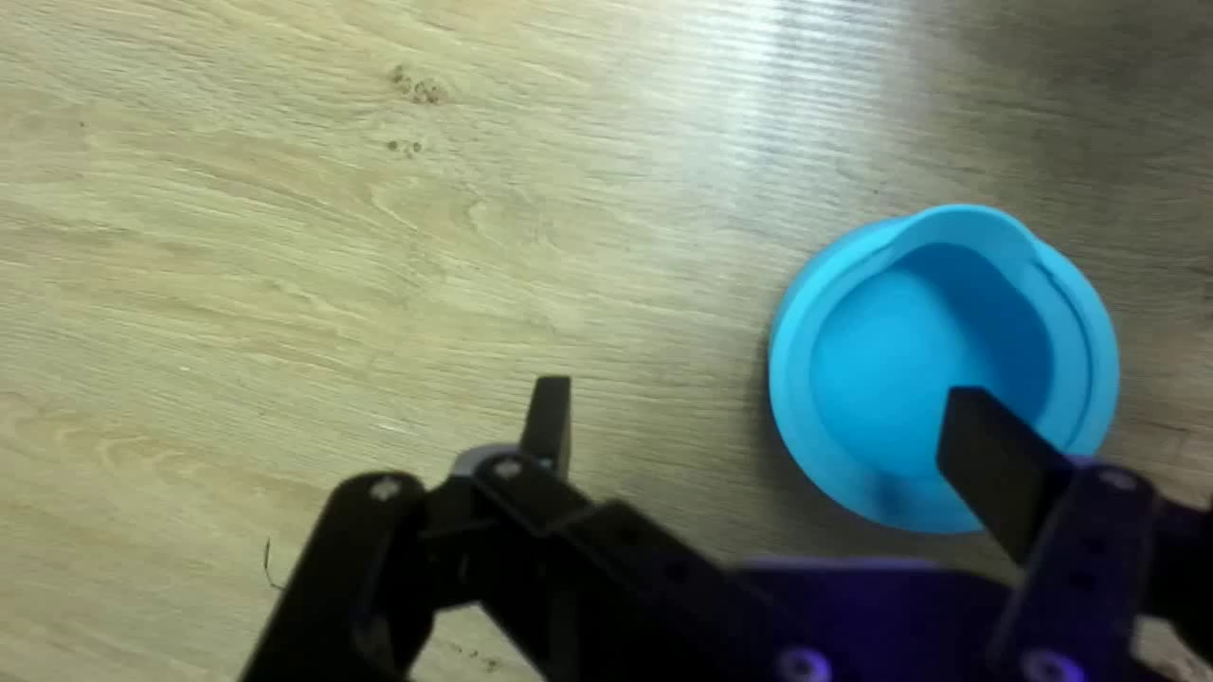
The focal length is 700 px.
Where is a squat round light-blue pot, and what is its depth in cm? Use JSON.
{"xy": [936, 304], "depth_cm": 28.2}
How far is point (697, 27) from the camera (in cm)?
28.5
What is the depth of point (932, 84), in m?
0.27
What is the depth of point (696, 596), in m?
0.08
